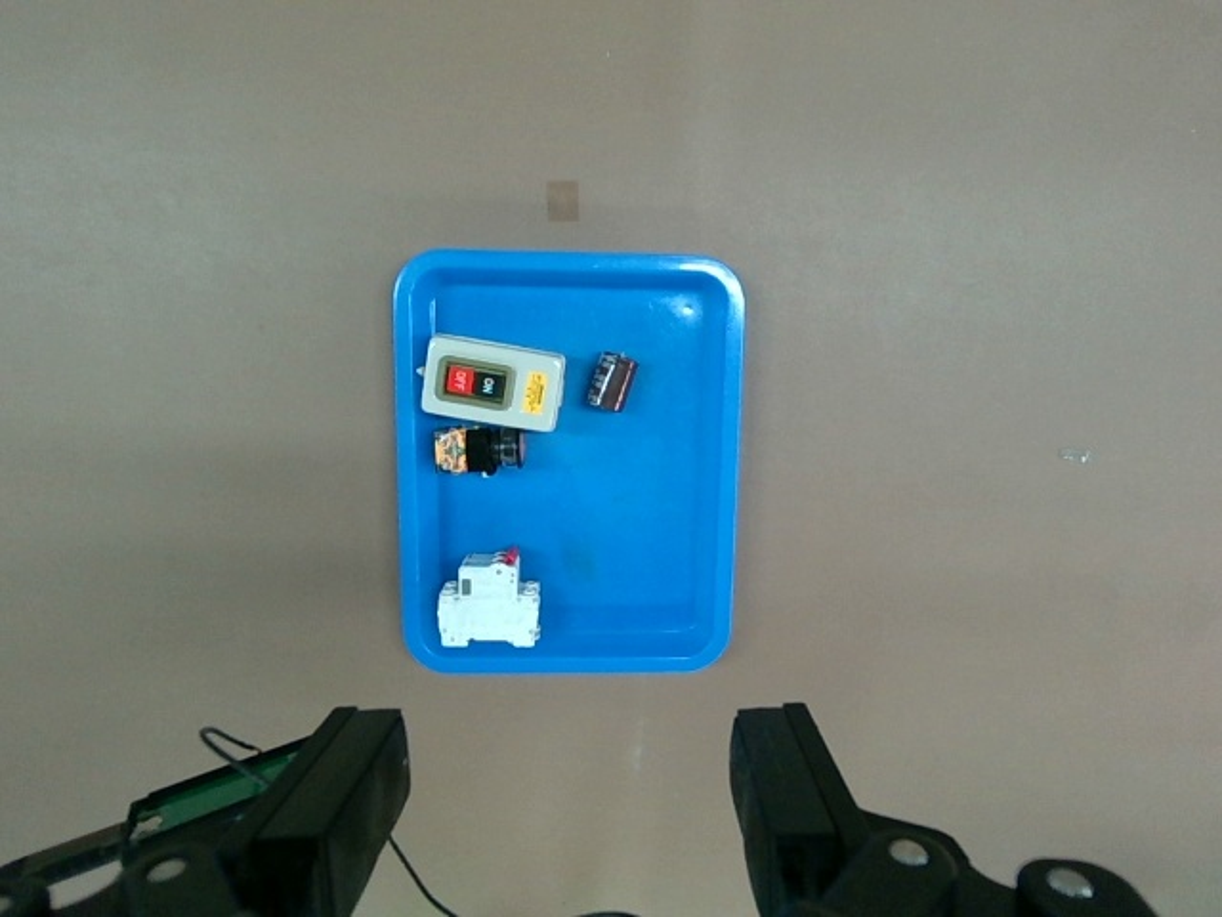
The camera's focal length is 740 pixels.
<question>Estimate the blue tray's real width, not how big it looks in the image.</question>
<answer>about 26.1 cm</answer>
